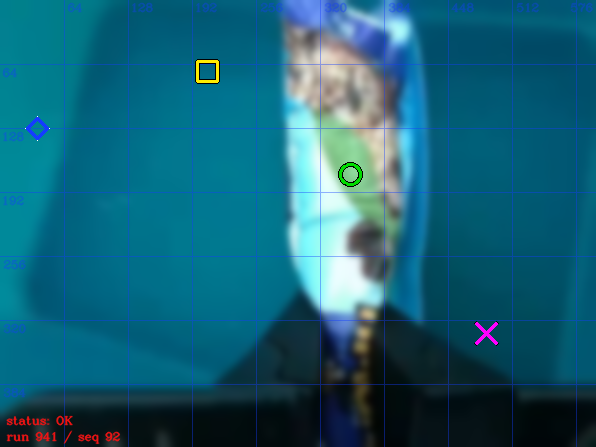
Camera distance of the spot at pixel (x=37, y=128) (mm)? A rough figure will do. ~179 mm.
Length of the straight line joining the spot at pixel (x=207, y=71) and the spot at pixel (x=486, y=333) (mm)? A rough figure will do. ~153 mm.
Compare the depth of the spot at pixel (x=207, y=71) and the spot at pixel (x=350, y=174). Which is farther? The spot at pixel (x=207, y=71).
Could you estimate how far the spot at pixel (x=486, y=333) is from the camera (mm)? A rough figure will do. ~141 mm.
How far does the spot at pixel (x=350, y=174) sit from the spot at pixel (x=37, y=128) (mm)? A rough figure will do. ~164 mm.
